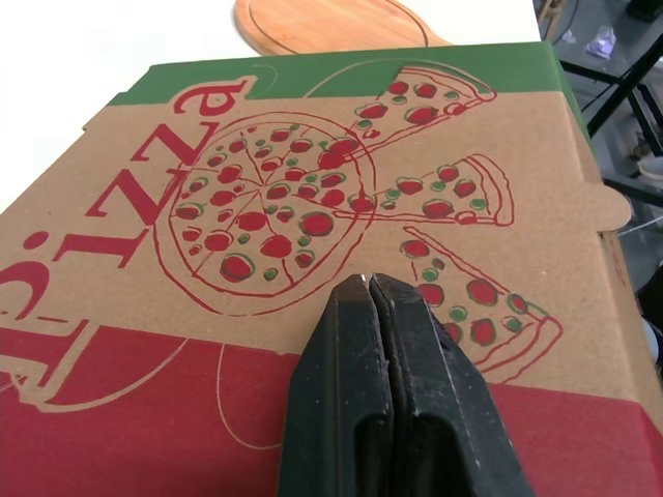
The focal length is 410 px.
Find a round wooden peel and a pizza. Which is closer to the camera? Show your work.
Round wooden peel: at (277, 26), depth: about 36.1 cm
Pizza: at (466, 192), depth: about 12.3 cm
Comparison: 12.3 < 36.1
Closer to the camera: pizza
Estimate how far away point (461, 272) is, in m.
0.10
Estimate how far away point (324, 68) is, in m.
0.18
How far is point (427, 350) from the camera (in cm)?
6.7
